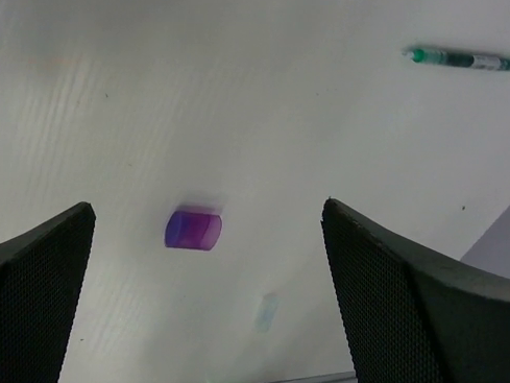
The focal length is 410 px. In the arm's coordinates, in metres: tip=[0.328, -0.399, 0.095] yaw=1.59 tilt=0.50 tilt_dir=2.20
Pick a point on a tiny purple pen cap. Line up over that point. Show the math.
Tiny purple pen cap: pixel (193, 229)
Going straight down, the gripper lands at: (140, 111)
Gap right in the picture ≈ 0.022 m
Gap up in the picture ≈ -0.083 m
Picture right, in the arm's axes = (cos(yaw), sin(yaw)) = (cos(1.59), sin(1.59)) = (-0.019, 1.000)
Picture up, in the arm's axes = (-sin(yaw), cos(yaw)) = (-1.000, -0.019)
Move = gap right * picture right + gap up * picture up = 0.022 * (-0.019, 1.000) + (-0.083) * (-1.000, -0.019) = (0.083, 0.024) m
Target = tip + move = (0.328, -0.399) + (0.083, 0.024) = (0.411, -0.375) m
Distance to move = sqrt(0.083^2 + 0.024^2) = 0.086 m
Lined up already (within 0.02 m)? 0.086 >= 0.02, so no
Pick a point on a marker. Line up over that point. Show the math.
Marker: pixel (419, 55)
Going straight down, the gripper lands at: (140, 111)
Gap right in the picture ≈ 0.179 m
Gap up in the picture ≈ 0.006 m
Picture right, in the arm's axes = (cos(yaw), sin(yaw)) = (cos(1.59), sin(1.59)) = (-0.019, 1.000)
Picture up, in the arm's axes = (-sin(yaw), cos(yaw)) = (-1.000, -0.019)
Move = gap right * picture right + gap up * picture up = 0.179 * (-0.019, 1.000) + 0.006 * (-1.000, -0.019) = (-0.009, 0.179) m
Target = tip + move = (0.328, -0.399) + (-0.009, 0.179) = (0.319, -0.220) m
Distance to move = sqrt((-0.009)^2 + 0.179^2) = 0.179 m
Lined up already (within 0.02 m)? 0.179 >= 0.02, so no
